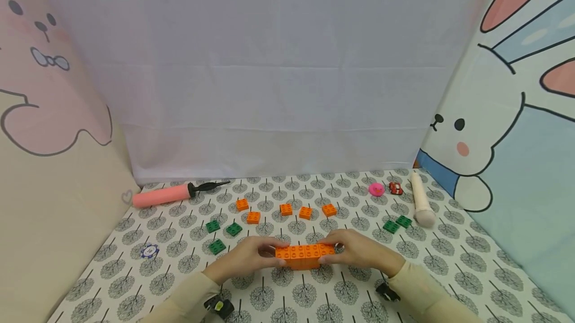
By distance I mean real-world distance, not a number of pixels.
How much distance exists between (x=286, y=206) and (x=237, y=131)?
0.958 feet

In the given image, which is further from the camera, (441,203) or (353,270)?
(441,203)

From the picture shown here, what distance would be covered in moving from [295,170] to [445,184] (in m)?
0.486

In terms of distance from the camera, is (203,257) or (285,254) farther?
(203,257)

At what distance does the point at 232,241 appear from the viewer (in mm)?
557

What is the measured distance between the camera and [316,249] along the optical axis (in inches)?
18.28

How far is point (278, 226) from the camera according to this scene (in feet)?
1.940

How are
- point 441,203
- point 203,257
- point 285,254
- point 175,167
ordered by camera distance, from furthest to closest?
1. point 175,167
2. point 441,203
3. point 203,257
4. point 285,254

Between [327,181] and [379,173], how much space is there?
0.638 feet

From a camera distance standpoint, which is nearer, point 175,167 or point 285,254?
point 285,254

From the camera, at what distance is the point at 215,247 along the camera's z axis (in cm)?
53.1

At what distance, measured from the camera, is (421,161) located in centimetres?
78.1

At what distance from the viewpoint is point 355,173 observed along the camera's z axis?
77.0 centimetres

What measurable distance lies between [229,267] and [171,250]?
23.2 cm

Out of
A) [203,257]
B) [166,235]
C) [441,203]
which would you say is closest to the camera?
[203,257]

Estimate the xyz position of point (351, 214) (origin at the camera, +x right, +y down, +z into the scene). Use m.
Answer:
(0.181, 0.171, 0.618)

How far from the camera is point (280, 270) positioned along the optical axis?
491 millimetres

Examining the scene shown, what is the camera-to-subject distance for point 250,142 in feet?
2.246

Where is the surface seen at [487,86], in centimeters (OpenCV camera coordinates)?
(49.4, -20.8, 53.3)

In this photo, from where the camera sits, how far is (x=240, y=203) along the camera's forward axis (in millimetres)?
645

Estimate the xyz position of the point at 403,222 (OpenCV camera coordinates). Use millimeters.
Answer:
(313, 185, 584)

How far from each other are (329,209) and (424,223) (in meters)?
0.247

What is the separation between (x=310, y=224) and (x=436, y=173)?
0.479 metres
